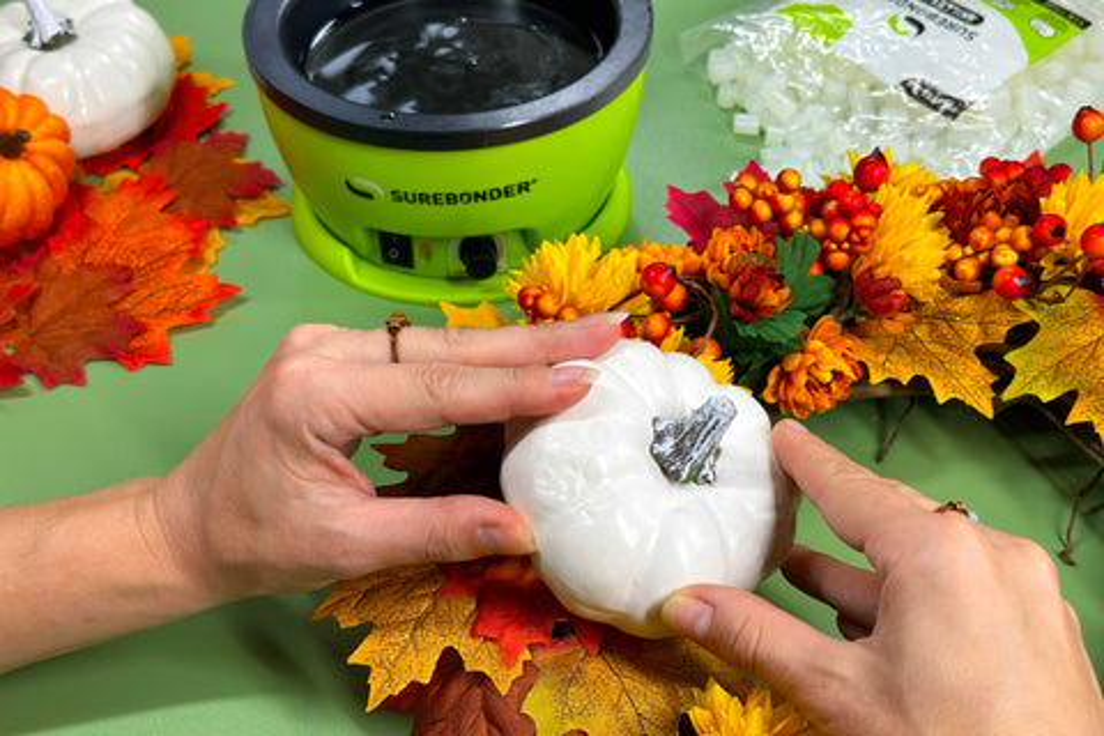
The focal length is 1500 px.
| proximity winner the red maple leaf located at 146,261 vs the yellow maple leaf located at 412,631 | yellow maple leaf |
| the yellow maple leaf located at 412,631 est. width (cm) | 7.3 |
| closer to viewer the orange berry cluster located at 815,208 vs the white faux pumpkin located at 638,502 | white faux pumpkin |
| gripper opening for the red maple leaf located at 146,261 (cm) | 8.0 |
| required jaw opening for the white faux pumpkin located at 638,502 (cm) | 9.9 |
